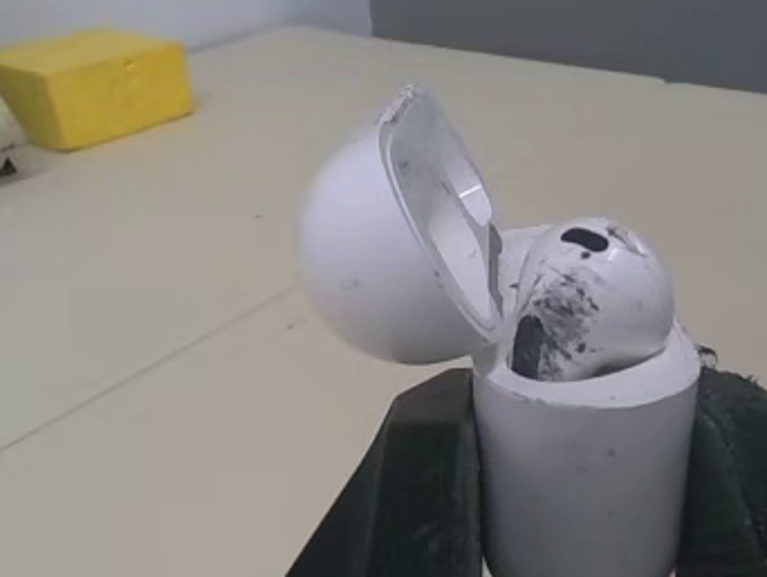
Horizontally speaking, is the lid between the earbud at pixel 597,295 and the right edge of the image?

No

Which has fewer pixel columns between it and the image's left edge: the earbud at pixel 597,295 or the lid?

The lid

